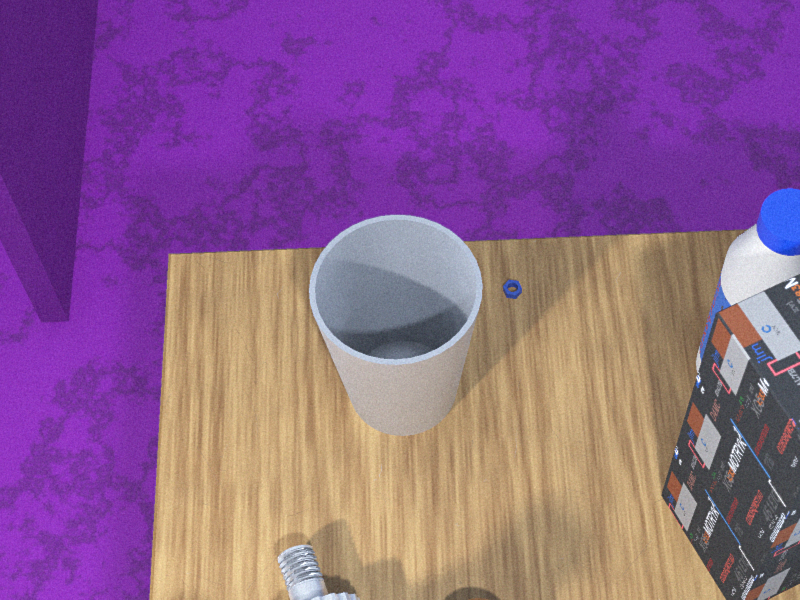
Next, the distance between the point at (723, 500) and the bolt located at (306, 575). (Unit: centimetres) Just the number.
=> 21.2
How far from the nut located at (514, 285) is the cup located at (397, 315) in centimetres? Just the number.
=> 8.0
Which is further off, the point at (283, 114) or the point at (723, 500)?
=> point at (283, 114)
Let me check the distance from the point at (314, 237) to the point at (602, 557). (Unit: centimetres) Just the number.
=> 122.7
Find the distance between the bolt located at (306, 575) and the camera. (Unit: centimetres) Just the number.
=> 77.0
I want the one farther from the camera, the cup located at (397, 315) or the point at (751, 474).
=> cup located at (397, 315)
